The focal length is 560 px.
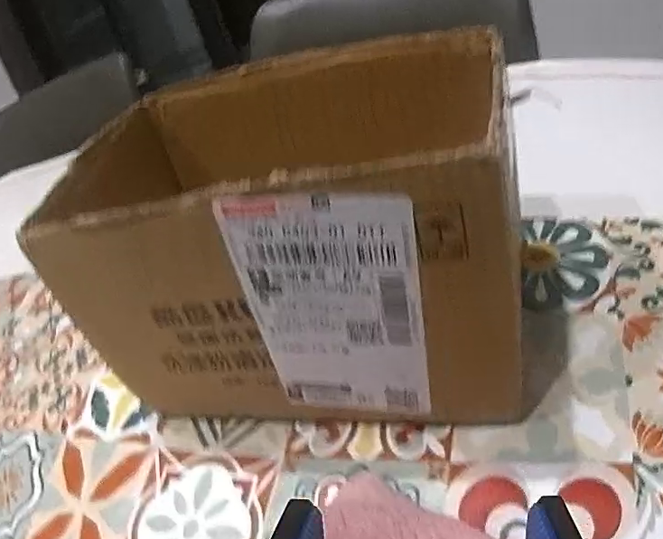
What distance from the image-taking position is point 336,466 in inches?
10.80

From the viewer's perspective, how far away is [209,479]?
29.2 cm

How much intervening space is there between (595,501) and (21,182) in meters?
0.938

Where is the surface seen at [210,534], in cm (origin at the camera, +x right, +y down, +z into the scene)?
(-6.8, 13.5, 26.6)

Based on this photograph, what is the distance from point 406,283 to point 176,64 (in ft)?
5.860

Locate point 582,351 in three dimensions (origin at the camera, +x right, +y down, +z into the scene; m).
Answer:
(0.136, 0.042, 0.280)

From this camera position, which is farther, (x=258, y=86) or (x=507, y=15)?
(x=507, y=15)

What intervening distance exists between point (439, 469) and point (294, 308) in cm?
10.7

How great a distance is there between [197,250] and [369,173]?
3.18 inches

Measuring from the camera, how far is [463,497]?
0.786 feet

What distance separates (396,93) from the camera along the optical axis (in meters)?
0.304

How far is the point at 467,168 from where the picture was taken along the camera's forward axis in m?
0.168

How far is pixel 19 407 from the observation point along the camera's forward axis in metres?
0.400

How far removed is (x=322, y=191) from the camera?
0.187m

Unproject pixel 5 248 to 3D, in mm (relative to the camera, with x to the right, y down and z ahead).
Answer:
(-435, -46, 652)

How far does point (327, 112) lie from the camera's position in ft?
1.061

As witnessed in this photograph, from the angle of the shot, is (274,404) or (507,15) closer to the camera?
(274,404)

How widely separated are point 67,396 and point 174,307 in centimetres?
20.6

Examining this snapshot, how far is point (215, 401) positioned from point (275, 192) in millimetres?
153

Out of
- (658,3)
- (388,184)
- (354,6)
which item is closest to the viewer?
(388,184)

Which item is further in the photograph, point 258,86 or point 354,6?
point 354,6

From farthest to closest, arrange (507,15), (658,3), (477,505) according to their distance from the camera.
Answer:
(658,3) → (507,15) → (477,505)

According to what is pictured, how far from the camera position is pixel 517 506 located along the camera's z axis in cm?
22.7
